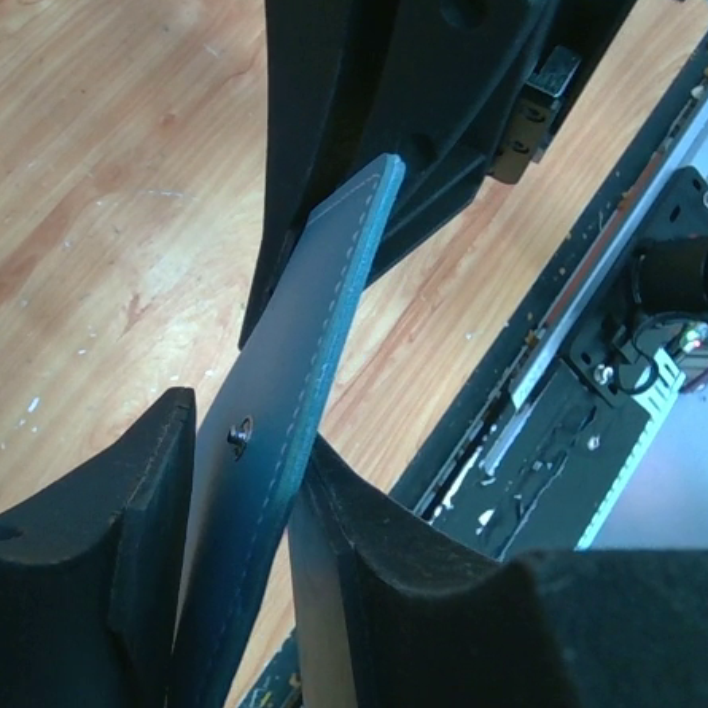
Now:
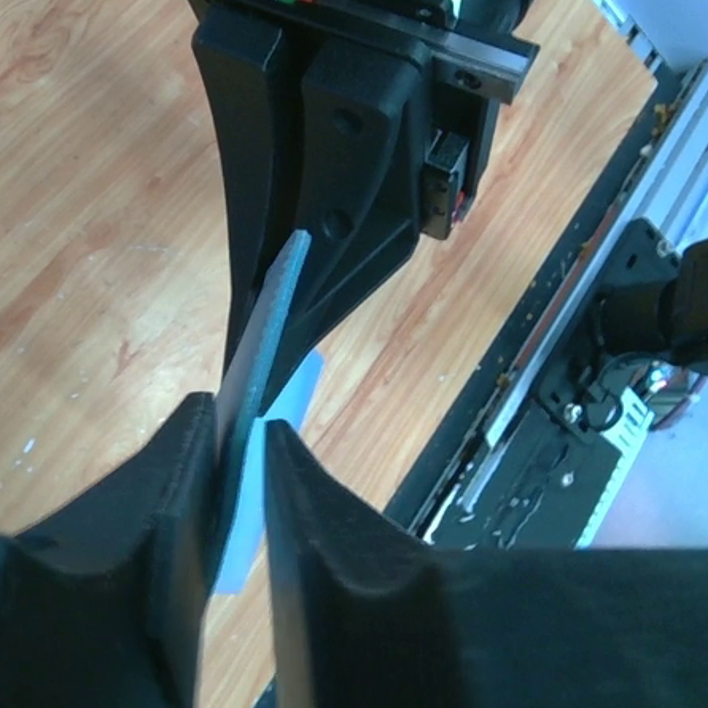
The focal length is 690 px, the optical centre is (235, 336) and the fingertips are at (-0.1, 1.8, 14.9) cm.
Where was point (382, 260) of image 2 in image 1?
[443, 202]
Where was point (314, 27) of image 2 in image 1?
out of view
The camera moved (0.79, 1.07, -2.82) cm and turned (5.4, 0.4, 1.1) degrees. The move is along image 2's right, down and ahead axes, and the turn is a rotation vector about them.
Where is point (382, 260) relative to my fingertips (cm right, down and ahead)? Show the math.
Same point in image 1: (443, 202)
Lens distortion: small
Without the rotation = (443, 202) rotated by (-5.4, -0.4, -1.1) degrees = (433, 265)
Shift in x = 433 − 382 = 51 px
Pixels from centre = 433 − 235 = 198 px
Depth = (focal length × move right − pixels from centre × move ahead) ÷ shift = (690 × 0.79 − 198 × (-2.82)) ÷ 51 = (545.1 − (-558.36)) ÷ 51 = 1103.46 ÷ 51 = 21.6 cm
Right of the camera = (x − centre x) × depth ÷ focal length = (382 − 235) × 21.6 ÷ 690 = 4.6 cm
Down from the camera = (y − centre y) × depth ÷ focal length = (260 − 336) × 21.6 ÷ 690 = -2.4 cm
From the fingertips = (right, down, depth) − fingertips = (4.6, -2.4, 21.6) − (-0.1, 1.8, 14.9) = (4.7, -4.2, 6.7) cm
Between the fingers? no
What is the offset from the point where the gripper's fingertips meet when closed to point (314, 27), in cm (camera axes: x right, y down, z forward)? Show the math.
Same point in image 1: out of view, so can't triangulate
Depth by eye ≈ 14.6 cm
Right of the camera = (x − centre x) × depth ÷ focal length = (314 − 235) × 14.6 ÷ 690 = 1.7 cm
Down from the camera = (y − centre y) × depth ÷ focal length = (27 − 336) × 14.6 ÷ 690 = -6.5 cm
From the fingertips = (right, down, depth) − fingertips = (1.7, -6.5, 14.6) − (-0.1, 1.8, 14.9) = (1.8, -8.3, -0.3) cm
Between the fingers? no
